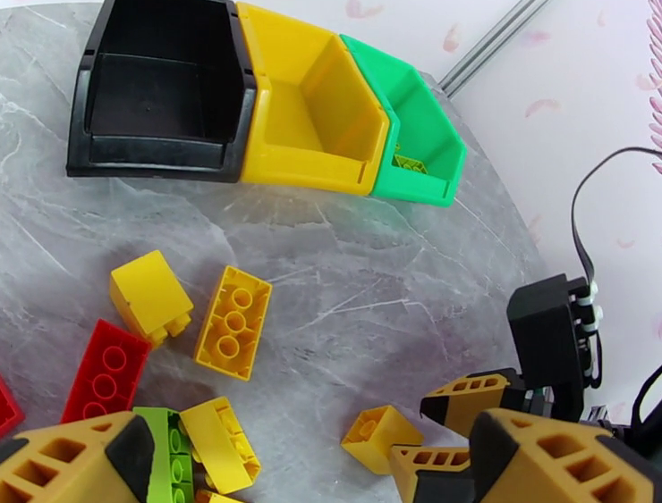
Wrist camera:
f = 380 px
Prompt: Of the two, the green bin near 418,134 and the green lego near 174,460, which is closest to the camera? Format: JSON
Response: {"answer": "green lego"}

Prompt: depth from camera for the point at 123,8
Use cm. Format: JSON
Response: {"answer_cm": 23.1}

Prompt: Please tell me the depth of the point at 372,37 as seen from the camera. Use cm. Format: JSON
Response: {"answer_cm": 54.4}

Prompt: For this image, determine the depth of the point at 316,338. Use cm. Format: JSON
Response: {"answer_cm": 26.0}

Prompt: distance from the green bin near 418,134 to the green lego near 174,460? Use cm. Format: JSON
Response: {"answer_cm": 39.9}

